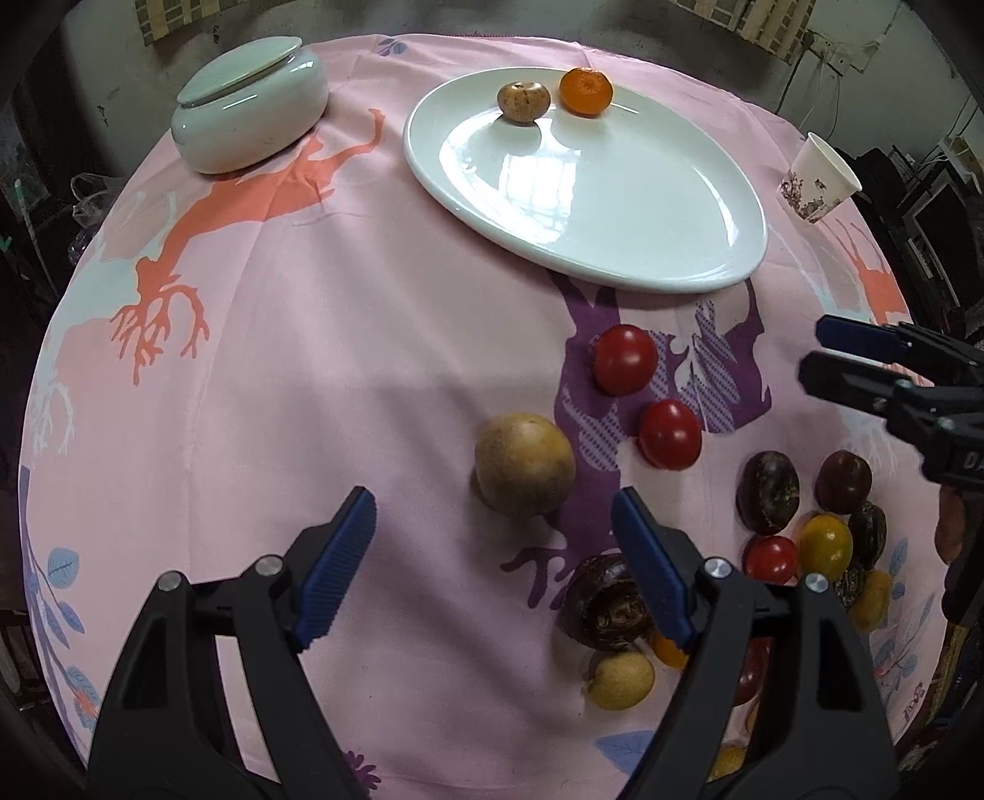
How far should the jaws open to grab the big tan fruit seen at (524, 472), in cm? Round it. 4 centimetres
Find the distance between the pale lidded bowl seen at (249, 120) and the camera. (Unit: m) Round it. 0.17 metres
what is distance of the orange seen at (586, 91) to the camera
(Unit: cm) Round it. 23 centimetres
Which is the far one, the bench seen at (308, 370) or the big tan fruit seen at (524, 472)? the bench
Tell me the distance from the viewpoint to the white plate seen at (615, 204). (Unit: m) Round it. 0.22 metres
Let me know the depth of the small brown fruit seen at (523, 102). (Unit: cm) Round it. 22 centimetres
